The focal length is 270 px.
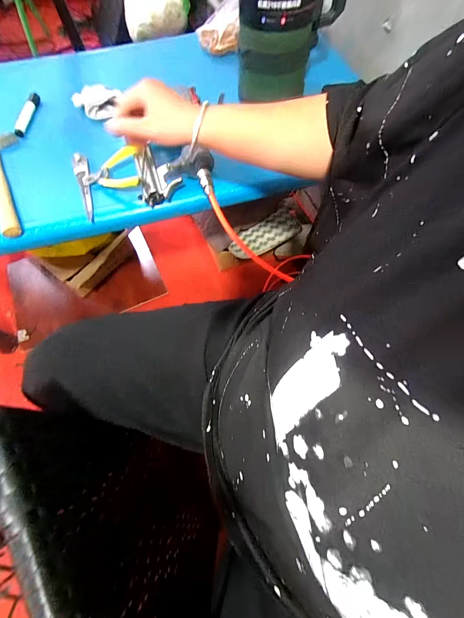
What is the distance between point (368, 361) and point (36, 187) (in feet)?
2.07

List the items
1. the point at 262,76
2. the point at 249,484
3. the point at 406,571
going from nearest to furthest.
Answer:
the point at 406,571 → the point at 249,484 → the point at 262,76

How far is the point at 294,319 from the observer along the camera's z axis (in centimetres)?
20.6

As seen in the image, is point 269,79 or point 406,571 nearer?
point 406,571

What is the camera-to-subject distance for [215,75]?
2.418 feet

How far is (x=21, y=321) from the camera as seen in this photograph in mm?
919

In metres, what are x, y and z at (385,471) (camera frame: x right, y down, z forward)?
(0.083, 0.088, 0.146)

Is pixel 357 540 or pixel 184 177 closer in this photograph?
pixel 357 540

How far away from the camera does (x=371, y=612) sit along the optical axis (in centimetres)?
13.7

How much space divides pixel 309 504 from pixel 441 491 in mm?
73

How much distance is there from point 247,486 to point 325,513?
0.14m

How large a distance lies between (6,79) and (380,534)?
1.14 metres

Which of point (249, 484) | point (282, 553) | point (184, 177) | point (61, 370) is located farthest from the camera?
point (184, 177)

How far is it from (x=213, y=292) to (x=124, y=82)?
2.240 ft

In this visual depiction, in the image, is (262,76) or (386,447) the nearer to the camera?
(386,447)

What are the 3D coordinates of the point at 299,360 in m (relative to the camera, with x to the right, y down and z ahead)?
(0.047, 0.036, 0.187)

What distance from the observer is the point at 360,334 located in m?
0.15

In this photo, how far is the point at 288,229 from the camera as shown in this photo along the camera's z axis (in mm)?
877

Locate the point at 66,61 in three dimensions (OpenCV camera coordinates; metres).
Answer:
(-0.451, -0.673, 0.732)

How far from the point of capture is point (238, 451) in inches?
11.37

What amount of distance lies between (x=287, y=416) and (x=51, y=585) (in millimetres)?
188

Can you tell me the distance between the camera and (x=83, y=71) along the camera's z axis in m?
0.75

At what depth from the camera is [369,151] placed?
8.99 inches
